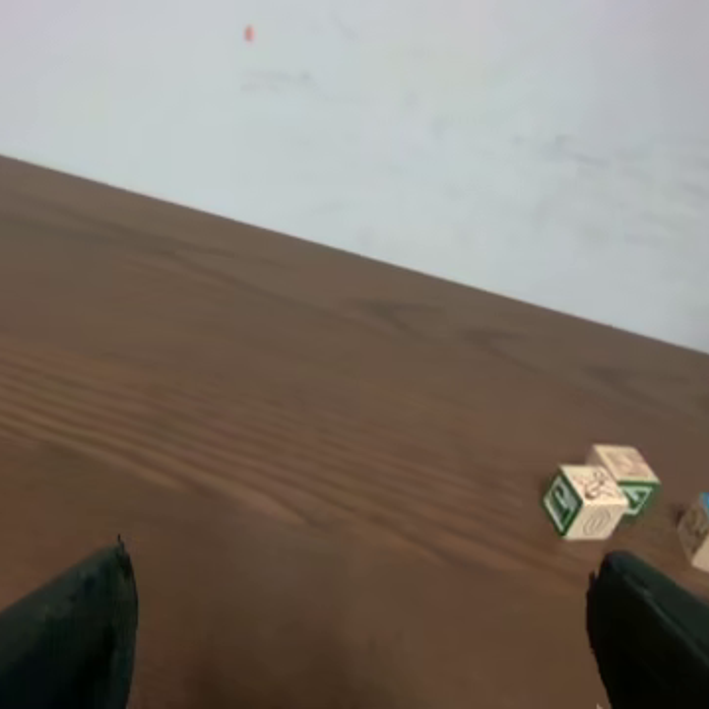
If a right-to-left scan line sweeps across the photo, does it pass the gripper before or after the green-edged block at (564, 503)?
after
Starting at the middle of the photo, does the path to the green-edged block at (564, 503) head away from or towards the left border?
away from
